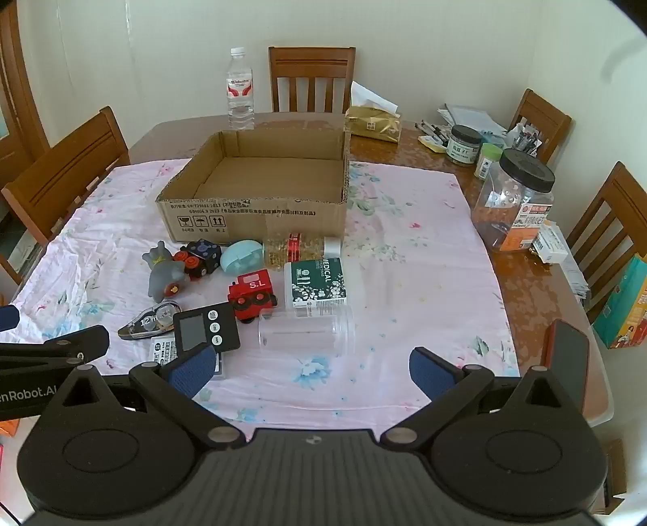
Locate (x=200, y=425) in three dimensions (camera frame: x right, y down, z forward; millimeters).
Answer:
(-25, 33, 58)

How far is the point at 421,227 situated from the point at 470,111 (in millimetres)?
1201

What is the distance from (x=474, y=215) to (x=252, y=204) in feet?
1.16

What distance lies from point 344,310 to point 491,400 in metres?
0.25

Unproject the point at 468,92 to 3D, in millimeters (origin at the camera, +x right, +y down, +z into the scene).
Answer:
(783, -932, 1160)

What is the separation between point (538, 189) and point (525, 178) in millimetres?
24

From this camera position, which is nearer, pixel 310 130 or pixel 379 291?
pixel 379 291

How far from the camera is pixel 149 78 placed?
114.9 centimetres

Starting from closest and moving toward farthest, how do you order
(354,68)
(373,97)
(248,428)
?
(248,428) → (373,97) → (354,68)

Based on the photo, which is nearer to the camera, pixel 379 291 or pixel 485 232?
pixel 379 291

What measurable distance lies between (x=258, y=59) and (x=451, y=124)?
0.93m

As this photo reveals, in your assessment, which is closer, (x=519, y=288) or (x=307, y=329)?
(x=307, y=329)

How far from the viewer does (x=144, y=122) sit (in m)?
1.35

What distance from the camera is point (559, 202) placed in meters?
1.02

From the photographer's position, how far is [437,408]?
6.5 centimetres

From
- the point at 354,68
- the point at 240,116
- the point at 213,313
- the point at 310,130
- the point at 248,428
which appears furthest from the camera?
the point at 354,68

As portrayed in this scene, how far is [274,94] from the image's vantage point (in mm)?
1204

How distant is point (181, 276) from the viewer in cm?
32.4

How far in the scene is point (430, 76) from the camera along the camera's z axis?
3.718 feet

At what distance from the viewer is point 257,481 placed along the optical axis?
43 mm

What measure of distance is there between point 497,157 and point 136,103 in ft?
5.62

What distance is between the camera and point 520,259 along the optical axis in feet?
1.31

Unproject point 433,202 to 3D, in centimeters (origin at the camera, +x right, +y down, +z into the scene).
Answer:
(20.9, -13.1, 48.2)
